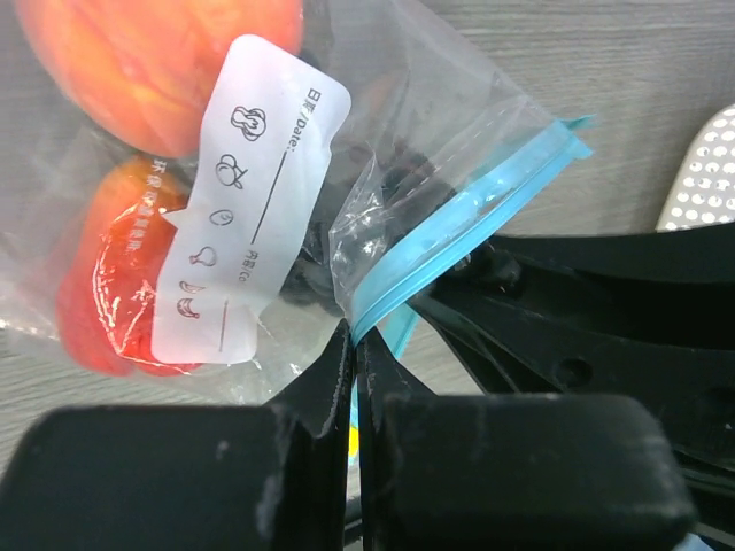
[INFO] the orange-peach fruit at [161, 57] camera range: 0.152 m
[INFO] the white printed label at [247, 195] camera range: 0.144 m
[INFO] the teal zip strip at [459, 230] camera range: 0.123 m
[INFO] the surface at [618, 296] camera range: 0.123 m
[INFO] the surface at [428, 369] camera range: 0.294 m
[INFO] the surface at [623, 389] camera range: 0.097 m
